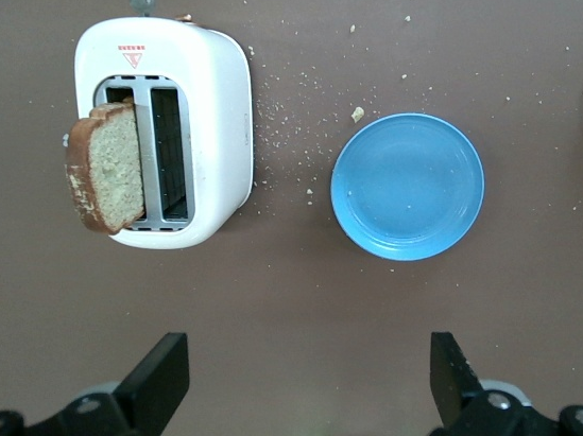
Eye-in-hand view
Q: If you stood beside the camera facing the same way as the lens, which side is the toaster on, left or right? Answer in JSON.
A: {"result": "left"}
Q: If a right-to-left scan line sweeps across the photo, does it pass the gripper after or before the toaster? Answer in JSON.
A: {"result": "before"}
